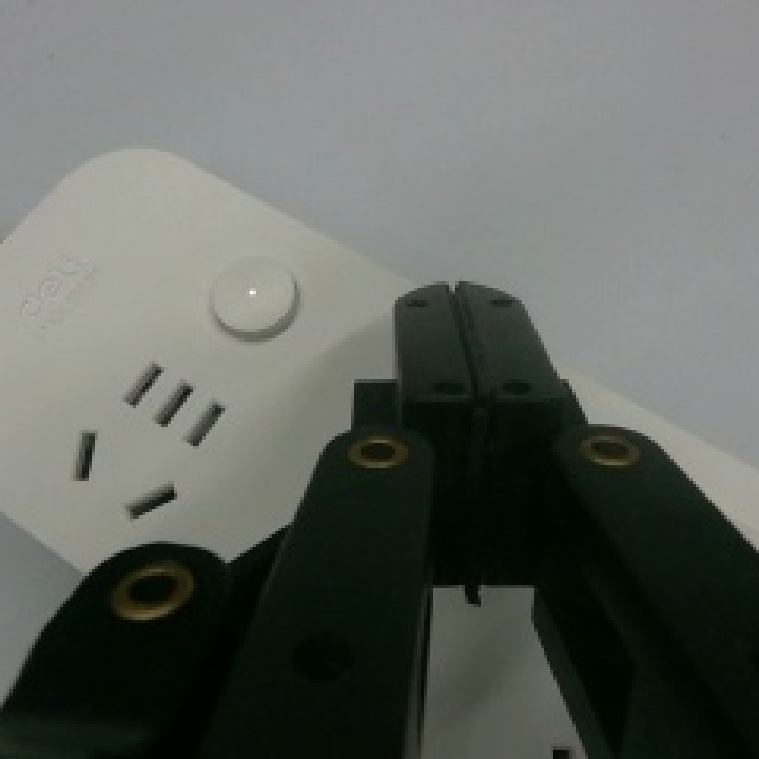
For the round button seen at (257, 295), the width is 0.015m.
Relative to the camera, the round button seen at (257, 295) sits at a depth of 0.117m.
